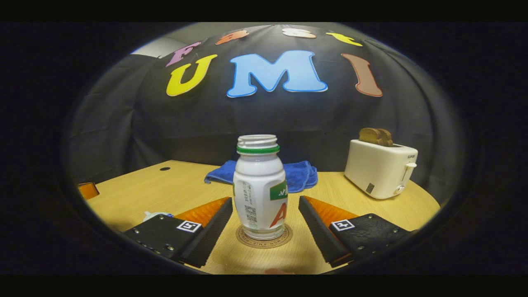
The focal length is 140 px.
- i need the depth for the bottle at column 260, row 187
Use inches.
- Approximately 4.9 in
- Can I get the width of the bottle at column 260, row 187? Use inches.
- Approximately 2.2 in
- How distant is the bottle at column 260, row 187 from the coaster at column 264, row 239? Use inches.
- Approximately 4.1 in
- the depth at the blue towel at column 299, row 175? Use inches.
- Approximately 14.8 in
